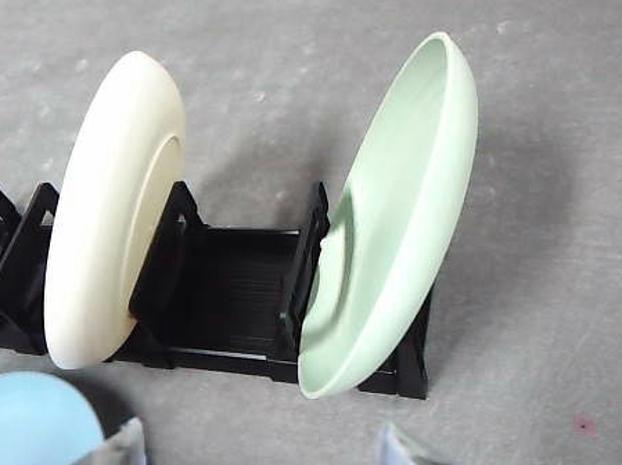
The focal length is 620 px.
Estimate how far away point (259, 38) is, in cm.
60.7
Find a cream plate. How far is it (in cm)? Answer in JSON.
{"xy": [114, 206], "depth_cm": 31.1}
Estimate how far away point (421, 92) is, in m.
0.34
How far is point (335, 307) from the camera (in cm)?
41.2
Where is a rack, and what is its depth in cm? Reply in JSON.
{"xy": [225, 289], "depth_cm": 46.4}
